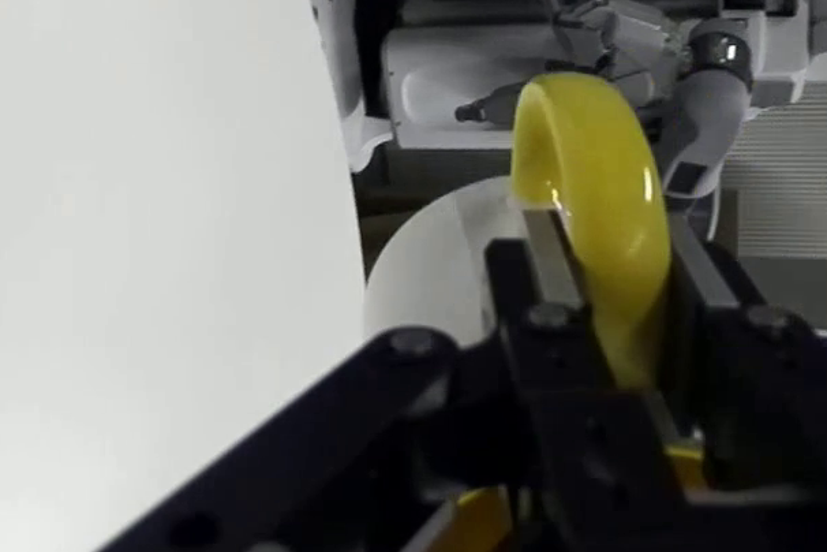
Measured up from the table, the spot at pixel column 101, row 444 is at 0.0 inches.
